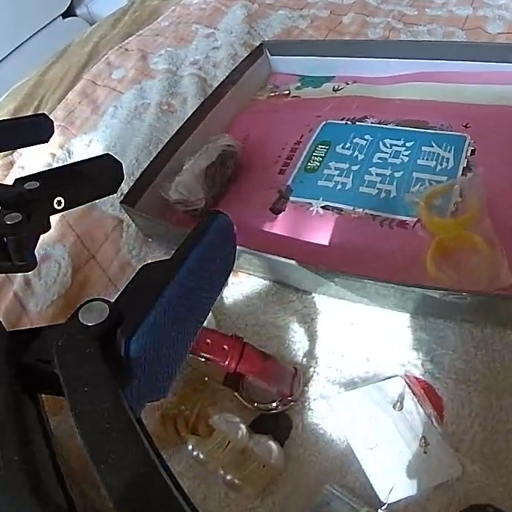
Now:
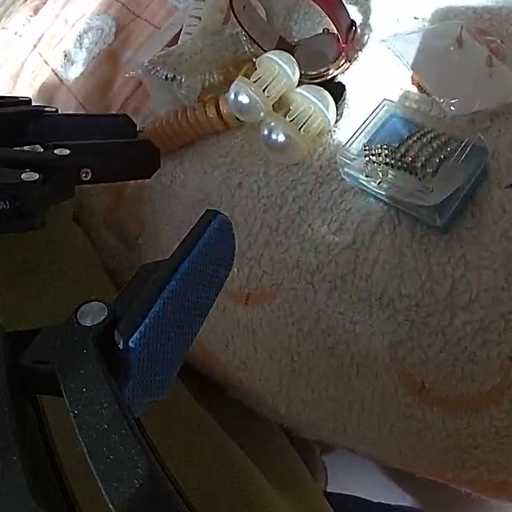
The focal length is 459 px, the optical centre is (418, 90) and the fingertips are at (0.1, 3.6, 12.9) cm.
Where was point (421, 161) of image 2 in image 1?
out of view
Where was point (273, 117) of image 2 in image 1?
[227, 469]
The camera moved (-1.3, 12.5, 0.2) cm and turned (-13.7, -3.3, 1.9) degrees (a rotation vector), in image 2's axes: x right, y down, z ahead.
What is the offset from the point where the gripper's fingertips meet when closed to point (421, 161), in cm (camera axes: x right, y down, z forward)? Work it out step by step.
Match in image 1: out of view, so can't triangulate
Estimated depth ~ 15.1 cm
Right of the camera = (x - centre x) * depth / focal length = (421 - 418) * 15.1 / 459 = 0.1 cm
Down from the camera = (y - centre y) * depth / focal length = (161 - 90) * 15.1 / 459 = 2.3 cm
From the fingertips = (right, down, depth) - fingertips = (0.1, 2.3, 15.1) - (0.1, 3.6, 12.9) = (0.0, -1.3, 2.2) cm
Between the fingers? no
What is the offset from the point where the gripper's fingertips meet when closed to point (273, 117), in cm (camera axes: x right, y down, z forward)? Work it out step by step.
Match in image 1: (227, 469)
Lens distortion: too large to triangulate
Estimated depth ~ 17.9 cm
Right of the camera ~ -5.9 cm
Down from the camera ~ 1.1 cm
From the fingertips = (right, down, depth) - fingertips = (-5.9, 1.1, 17.9) - (0.1, 3.6, 12.9) = (-6.0, -2.5, 5.0) cm
Between the fingers? no
